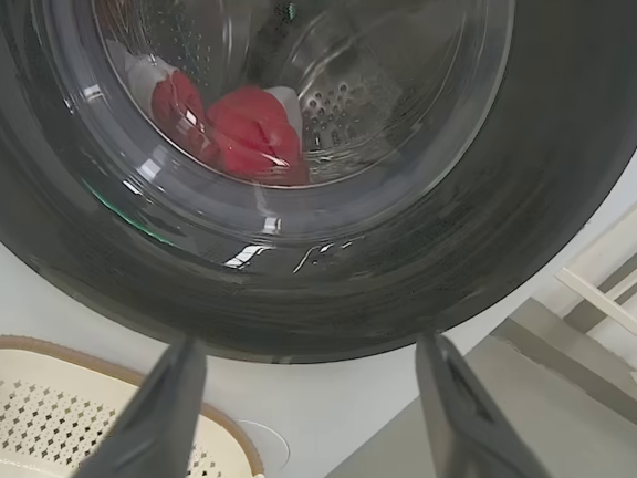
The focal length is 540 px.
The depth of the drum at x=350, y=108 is 18.0in.
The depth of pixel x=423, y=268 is 15.3in.
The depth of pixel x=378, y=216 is 16.1in.
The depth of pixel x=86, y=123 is 14.8in.
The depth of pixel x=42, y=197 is 14.3in.
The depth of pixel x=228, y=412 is 20.7in.
